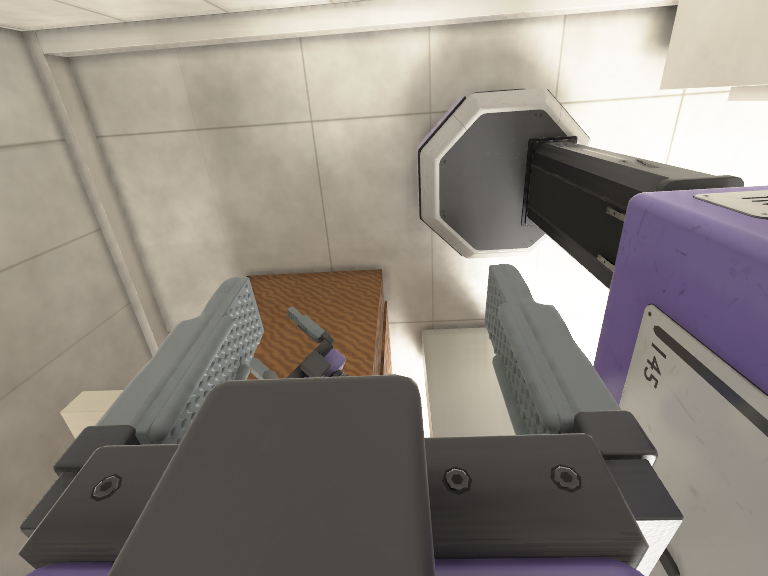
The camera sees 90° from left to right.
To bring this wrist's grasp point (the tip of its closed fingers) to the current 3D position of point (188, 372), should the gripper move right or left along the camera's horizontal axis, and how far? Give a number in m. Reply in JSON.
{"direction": "left", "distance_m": 0.049}

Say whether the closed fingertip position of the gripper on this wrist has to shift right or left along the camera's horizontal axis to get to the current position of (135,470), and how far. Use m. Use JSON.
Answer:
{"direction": "left", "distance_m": 0.039}

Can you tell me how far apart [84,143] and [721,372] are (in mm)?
1683

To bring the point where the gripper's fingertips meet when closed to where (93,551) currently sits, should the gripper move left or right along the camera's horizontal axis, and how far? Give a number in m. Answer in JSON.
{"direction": "left", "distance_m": 0.038}

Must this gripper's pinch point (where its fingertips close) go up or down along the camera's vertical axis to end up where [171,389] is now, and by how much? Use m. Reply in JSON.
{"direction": "down", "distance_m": 0.022}

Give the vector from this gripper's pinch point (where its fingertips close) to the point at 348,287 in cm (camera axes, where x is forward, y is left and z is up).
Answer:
(121.9, 12.3, 0.7)

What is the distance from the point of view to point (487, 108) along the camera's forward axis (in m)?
1.028

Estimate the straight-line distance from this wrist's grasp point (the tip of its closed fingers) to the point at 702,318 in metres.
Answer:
0.212

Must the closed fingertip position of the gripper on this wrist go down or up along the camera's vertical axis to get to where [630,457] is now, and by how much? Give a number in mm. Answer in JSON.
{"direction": "down", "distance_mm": 29}

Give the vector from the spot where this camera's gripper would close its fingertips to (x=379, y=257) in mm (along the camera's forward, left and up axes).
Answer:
(1332, 12, 124)

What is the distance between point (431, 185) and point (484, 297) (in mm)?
602

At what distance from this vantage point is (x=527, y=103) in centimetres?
102.7

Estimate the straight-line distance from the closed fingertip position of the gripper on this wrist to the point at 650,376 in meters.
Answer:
0.244

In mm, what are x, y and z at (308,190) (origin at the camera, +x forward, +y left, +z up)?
(1385, 274, 354)

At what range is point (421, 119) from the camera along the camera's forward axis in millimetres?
1270

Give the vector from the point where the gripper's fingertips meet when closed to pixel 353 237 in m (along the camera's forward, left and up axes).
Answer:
(1.300, 0.111, 0.198)

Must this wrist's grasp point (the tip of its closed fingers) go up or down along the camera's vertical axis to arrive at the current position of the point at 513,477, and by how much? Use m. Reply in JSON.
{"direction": "down", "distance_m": 0.027}

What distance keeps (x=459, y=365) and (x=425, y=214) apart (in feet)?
1.864

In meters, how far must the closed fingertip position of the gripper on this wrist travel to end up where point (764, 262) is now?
0.198

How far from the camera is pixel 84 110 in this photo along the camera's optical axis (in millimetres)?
1283
